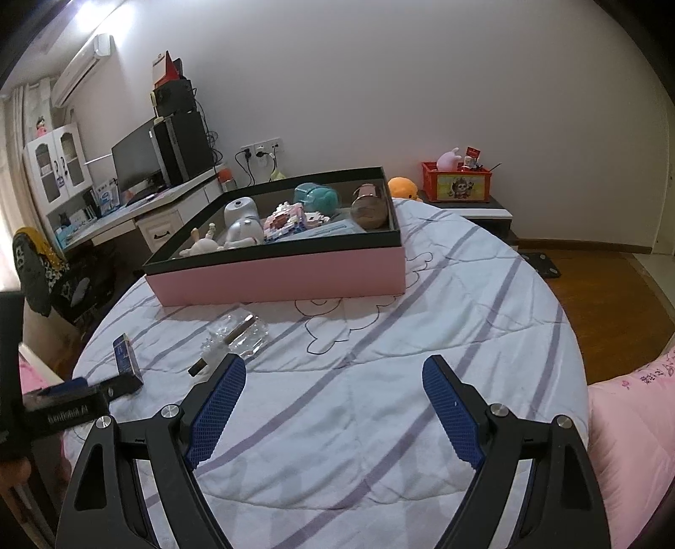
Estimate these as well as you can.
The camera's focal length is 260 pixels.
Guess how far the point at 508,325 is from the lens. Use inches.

Depth: 6.5 in.

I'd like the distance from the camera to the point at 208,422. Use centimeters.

Estimated at 7.5 cm.

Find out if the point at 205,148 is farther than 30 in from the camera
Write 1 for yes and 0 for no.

1

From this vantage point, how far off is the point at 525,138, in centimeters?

98.9 cm.

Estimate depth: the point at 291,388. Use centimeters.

Roughly 16.5 cm.

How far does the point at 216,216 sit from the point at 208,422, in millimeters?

388 mm

